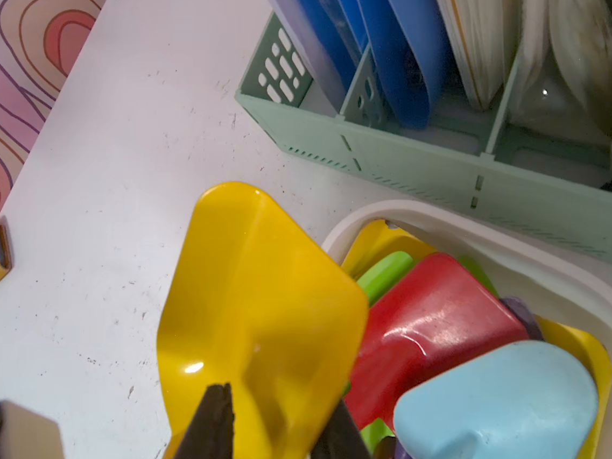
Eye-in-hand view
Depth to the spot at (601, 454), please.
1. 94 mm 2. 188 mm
2
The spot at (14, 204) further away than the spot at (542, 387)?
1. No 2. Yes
2
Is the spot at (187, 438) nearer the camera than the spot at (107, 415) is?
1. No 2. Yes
2
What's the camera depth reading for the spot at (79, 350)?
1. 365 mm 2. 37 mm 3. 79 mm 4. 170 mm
1
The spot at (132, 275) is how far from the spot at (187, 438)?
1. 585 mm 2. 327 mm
2
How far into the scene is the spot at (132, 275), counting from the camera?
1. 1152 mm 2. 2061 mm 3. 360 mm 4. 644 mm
3
